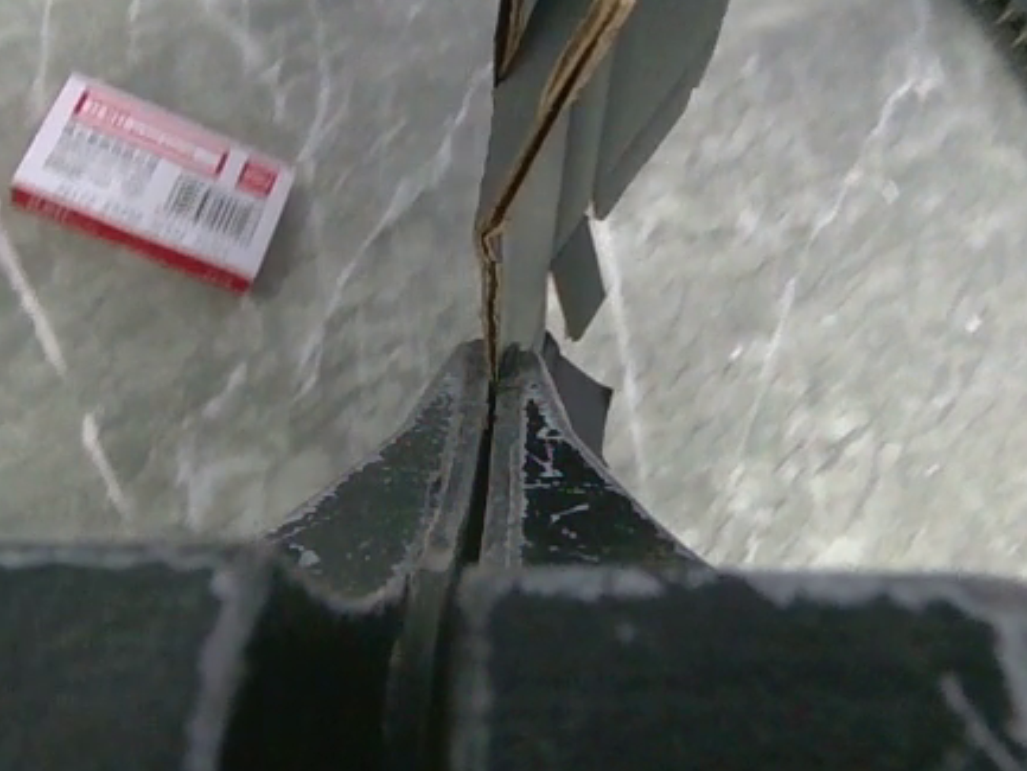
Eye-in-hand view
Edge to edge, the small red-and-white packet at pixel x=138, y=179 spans 0.042 m.
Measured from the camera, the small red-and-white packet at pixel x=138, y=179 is 0.285 m away.
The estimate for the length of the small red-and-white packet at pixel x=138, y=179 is 0.068 m.
